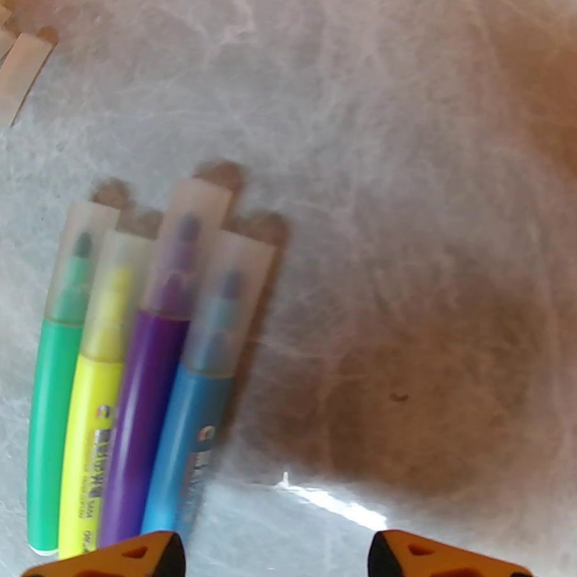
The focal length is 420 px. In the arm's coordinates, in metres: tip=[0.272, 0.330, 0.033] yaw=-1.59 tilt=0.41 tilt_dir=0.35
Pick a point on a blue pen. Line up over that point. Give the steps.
Blue pen: at (240, 262)
Spot straight below the gripper: (288, 486)
Offset right in the image ~ -0.011 m
Offset up in the image ~ 0.064 m
Image right, in the arm's axes = (cos(yaw), sin(yaw)) = (cos(-1.59), sin(-1.59)) = (-0.019, -1.000)
Image up, in the arm's axes = (-sin(yaw), cos(yaw)) = (1.000, -0.019)
Move = offset right * image right + offset up * image up = -0.011 * (-0.019, -1.000) + 0.064 * (1.000, -0.019) = (0.064, 0.010) m
Goal = tip + move = (0.272, 0.330) + (0.064, 0.010) = (0.336, 0.340) m
Distance to move = sqrt(0.064**2 + 0.010**2) = 0.065 m
Lined up already (within 0.02 m)? 0.065 >= 0.02, so no
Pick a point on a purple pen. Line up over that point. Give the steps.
Purple pen: at (199, 204)
Spot straight below the gripper: (288, 486)
Offset right in the image ~ -0.023 m
Offset up in the image ~ 0.080 m
Image right, in the arm's axes = (cos(yaw), sin(yaw)) = (cos(-1.59), sin(-1.59)) = (-0.019, -1.000)
Image up, in the arm's axes = (-sin(yaw), cos(yaw)) = (1.000, -0.019)
Move = offset right * image right + offset up * image up = -0.023 * (-0.019, -1.000) + 0.080 * (1.000, -0.019) = (0.080, 0.021) m
Goal = tip + move = (0.272, 0.330) + (0.080, 0.021) = (0.352, 0.351) m
Distance to move = sqrt(0.080**2 + 0.021**2) = 0.083 m
Lined up already (within 0.02 m)? 0.083 >= 0.02, so no
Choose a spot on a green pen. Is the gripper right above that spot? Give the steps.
Green pen: at (87, 224)
Spot straight below the gripper: (288, 486)
Offset right in the image ~ -0.059 m
Offset up in the image ~ 0.078 m
Image right, in the arm's axes = (cos(yaw), sin(yaw)) = (cos(-1.59), sin(-1.59)) = (-0.019, -1.000)
Image up, in the arm's axes = (-sin(yaw), cos(yaw)) = (1.000, -0.019)
Move = offset right * image right + offset up * image up = -0.059 * (-0.019, -1.000) + 0.078 * (1.000, -0.019) = (0.079, 0.058) m
Goal = tip + move = (0.272, 0.330) + (0.079, 0.058) = (0.351, 0.388) m
Distance to move = sqrt(0.079**2 + 0.058**2) = 0.098 m
Lined up (within 0.02 m)? 0.098 >= 0.02, so no
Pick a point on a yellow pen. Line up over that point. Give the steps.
Yellow pen: at (120, 270)
Spot straight below the gripper: (288, 486)
Offset right in the image ~ -0.043 m
Offset up in the image ~ 0.063 m
Image right, in the arm's axes = (cos(yaw), sin(yaw)) = (cos(-1.59), sin(-1.59)) = (-0.019, -1.000)
Image up, in the arm's axes = (-sin(yaw), cos(yaw)) = (1.000, -0.019)
Move = offset right * image right + offset up * image up = -0.043 * (-0.019, -1.000) + 0.063 * (1.000, -0.019) = (0.064, 0.042) m
Goal = tip + move = (0.272, 0.330) + (0.064, 0.042) = (0.336, 0.372) m
Distance to move = sqrt(0.064**2 + 0.042**2) = 0.077 m
Lined up already (within 0.02 m)? 0.077 >= 0.02, so no
